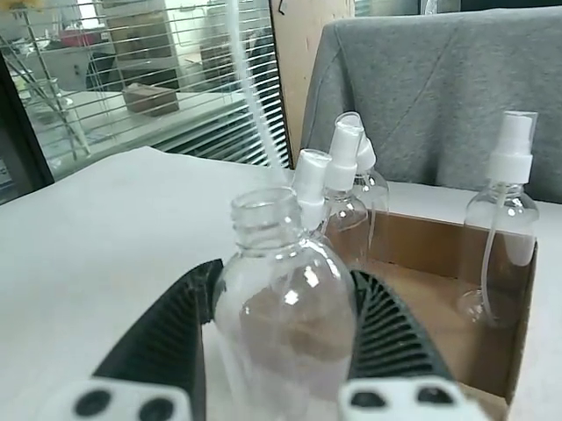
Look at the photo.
Query: What is the depth value of point (x=533, y=186)? Reply in plain English.
Result: 46 centimeters, roughly.
Query: distance camera point (x=466, y=67)
Reply in plain English.
Result: The depth is 43 centimeters.
Query: What's the camera depth reading for point (x=233, y=192)? Reply in plain English.
Result: Approximately 54 centimeters.
Query: Which has the larger depth value, point (x=478, y=331) or point (x=472, y=185)? Reply in plain English.
Result: It would be point (x=472, y=185).
